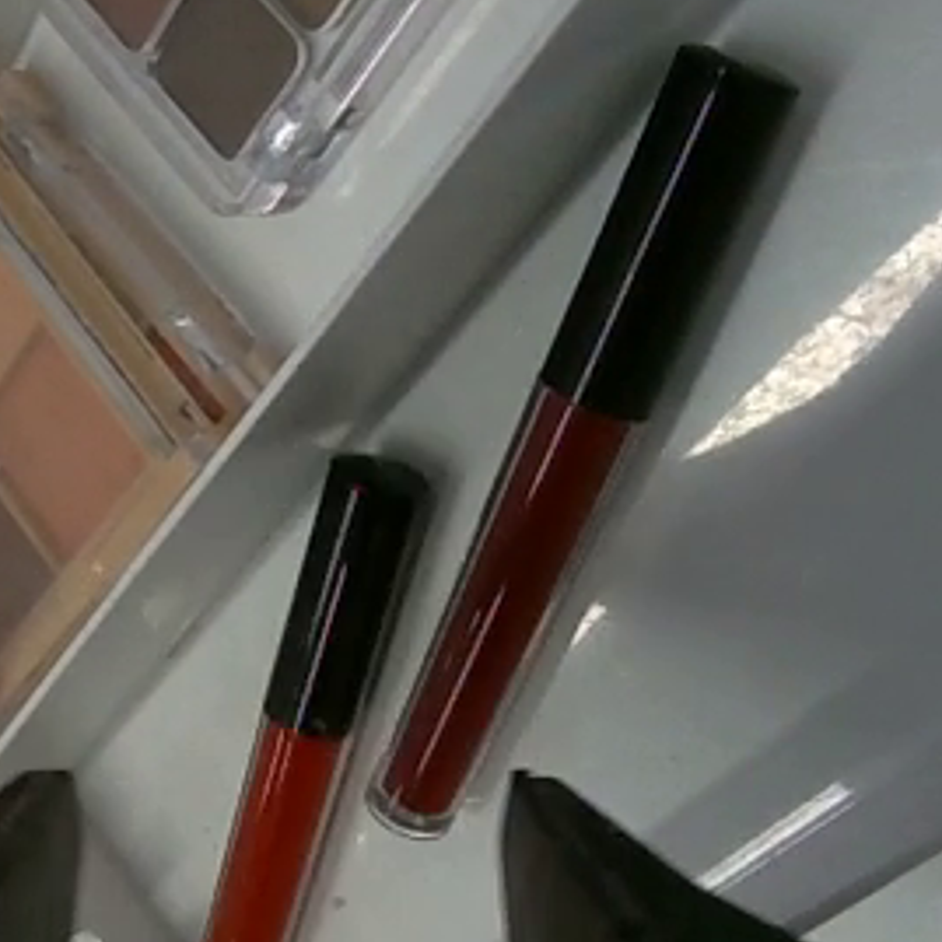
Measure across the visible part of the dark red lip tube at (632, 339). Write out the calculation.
Real size ≈ 10.2 cm
Edge pixels: (422, 833), (749, 67)
Size in pixels = √((749 − 422)² + (833 − 67)²) = 833 px
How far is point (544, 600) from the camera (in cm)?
16.9
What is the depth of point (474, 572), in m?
0.170
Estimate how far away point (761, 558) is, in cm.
16.0
